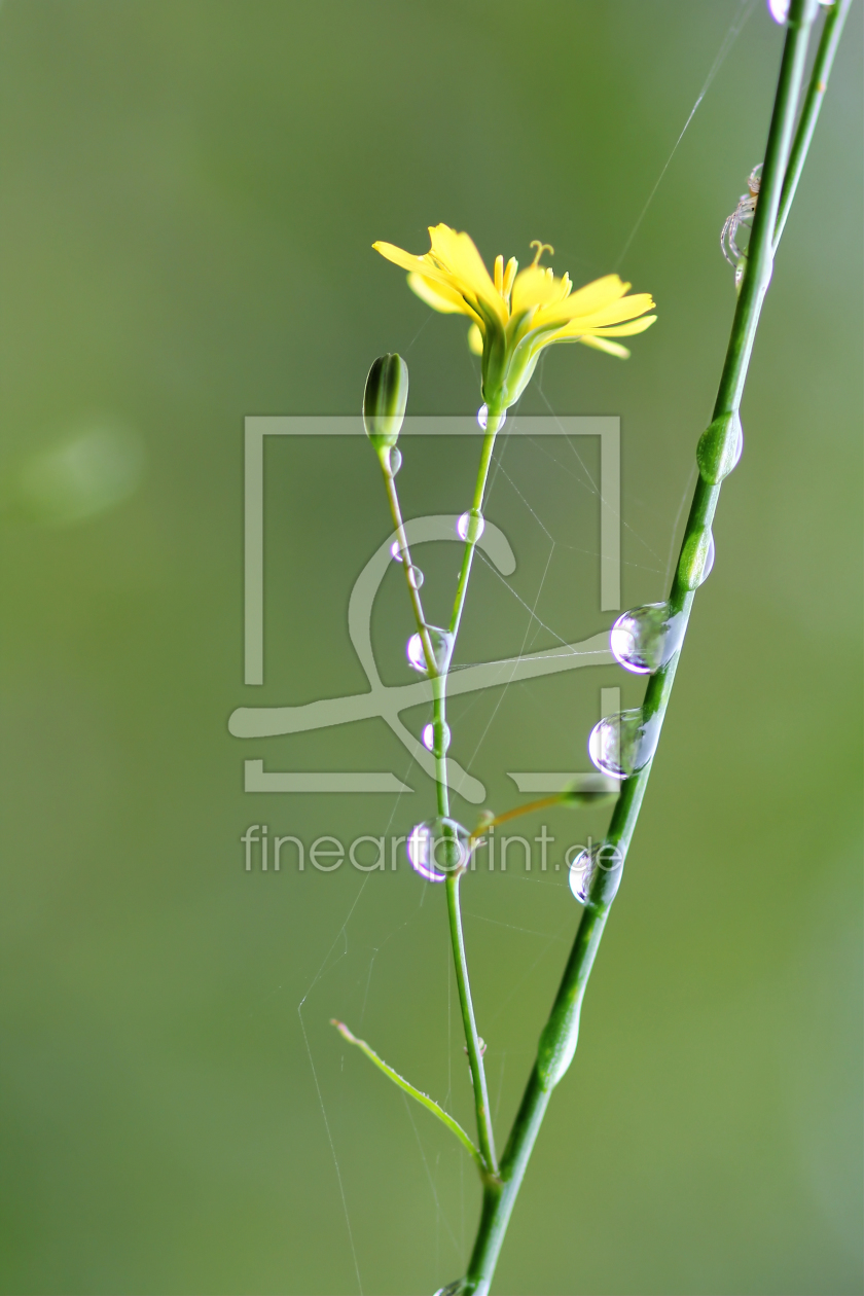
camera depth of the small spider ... 5 centimeters.
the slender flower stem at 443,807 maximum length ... 3 centimeters.
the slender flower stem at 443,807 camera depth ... 5 centimeters.
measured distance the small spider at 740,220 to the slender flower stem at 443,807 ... 3 centimeters.
